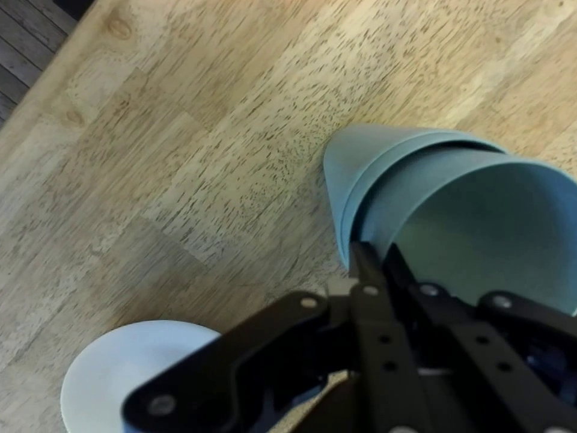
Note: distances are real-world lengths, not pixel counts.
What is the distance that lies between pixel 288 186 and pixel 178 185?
0.081 meters

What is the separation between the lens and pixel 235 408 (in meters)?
0.086

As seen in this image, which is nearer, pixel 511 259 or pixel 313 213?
pixel 511 259

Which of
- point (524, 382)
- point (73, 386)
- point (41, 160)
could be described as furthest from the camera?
point (73, 386)

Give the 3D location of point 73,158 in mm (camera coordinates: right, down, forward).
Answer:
(-153, -41, 317)

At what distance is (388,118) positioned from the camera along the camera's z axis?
0.318 metres

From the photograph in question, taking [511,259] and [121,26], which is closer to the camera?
[511,259]

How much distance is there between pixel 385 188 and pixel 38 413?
37.9cm

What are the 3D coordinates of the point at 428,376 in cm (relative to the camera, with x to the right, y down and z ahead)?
(3.0, 3.5, 9.5)

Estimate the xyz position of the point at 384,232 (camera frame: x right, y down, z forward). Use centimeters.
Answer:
(3.5, 0.6, 16.0)

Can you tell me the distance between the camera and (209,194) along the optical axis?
0.330 metres

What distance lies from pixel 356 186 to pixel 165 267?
0.211 metres

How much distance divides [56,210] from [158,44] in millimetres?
143

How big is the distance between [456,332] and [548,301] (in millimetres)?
105

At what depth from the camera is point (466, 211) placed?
0.229 metres

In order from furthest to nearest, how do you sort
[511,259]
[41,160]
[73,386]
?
[73,386] > [41,160] > [511,259]

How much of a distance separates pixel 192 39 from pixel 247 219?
131 millimetres

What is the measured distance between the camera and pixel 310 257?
0.352m

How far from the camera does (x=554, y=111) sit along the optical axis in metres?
0.322

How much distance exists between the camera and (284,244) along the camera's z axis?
1.139ft

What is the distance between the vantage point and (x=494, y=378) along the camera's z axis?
0.274ft

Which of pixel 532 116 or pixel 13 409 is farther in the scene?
pixel 13 409

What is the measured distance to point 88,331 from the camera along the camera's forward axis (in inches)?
14.32
